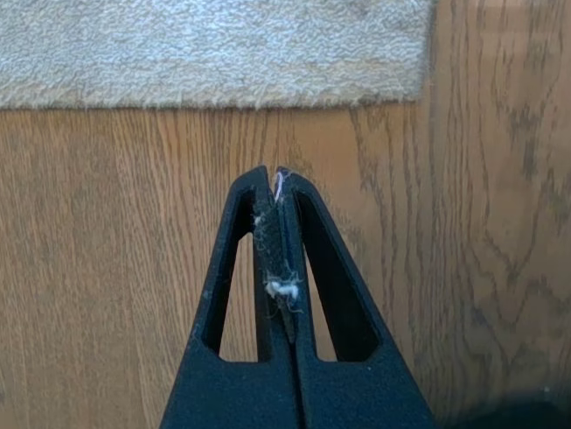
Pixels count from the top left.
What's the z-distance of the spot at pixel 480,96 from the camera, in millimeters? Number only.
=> 440
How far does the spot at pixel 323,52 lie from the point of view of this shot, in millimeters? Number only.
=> 390
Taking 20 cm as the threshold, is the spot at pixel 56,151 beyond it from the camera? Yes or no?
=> Yes.
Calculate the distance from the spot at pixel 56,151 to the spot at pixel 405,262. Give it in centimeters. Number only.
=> 30.0
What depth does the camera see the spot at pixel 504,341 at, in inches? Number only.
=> 20.9
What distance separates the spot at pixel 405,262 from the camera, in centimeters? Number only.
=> 49.3
